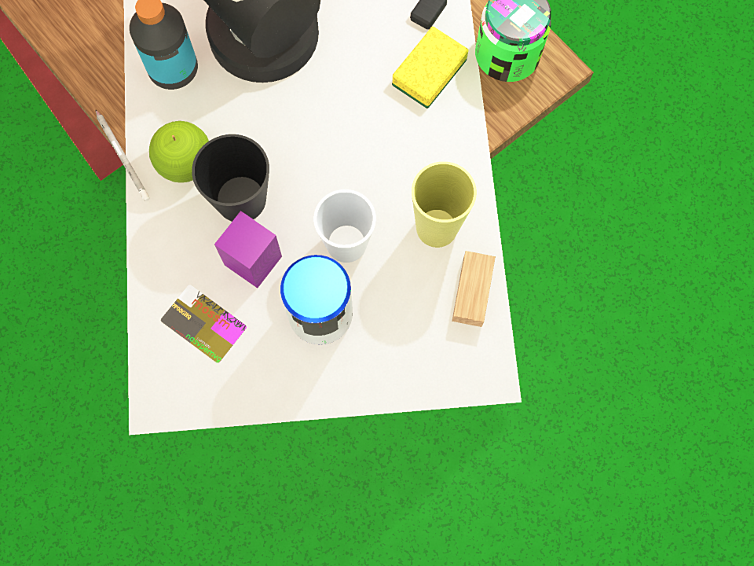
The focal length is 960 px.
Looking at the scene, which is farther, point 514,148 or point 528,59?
point 514,148

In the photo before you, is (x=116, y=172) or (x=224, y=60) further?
(x=116, y=172)

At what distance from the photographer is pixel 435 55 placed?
1.173 metres

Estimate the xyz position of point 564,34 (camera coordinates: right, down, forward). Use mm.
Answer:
(443, -586, 2275)

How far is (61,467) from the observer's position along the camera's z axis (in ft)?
6.507

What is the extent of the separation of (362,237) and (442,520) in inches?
39.30

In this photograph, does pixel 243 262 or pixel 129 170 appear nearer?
pixel 243 262

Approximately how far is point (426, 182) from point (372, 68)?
0.212 m

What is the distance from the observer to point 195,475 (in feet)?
6.496

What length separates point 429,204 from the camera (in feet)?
3.685

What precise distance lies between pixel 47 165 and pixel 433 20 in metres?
1.267

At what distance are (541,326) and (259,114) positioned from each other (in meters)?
1.068

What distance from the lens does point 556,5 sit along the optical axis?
229.8 cm

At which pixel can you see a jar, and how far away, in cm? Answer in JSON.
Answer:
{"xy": [512, 38], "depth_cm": 110.0}

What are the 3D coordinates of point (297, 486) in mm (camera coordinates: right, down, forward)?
(-164, 418, 1975)

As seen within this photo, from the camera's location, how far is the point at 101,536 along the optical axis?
1.945 m

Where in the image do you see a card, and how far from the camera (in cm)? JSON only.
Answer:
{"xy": [203, 323], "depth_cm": 110.3}

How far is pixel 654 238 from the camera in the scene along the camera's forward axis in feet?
6.996

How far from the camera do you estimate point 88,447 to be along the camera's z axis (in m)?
1.995
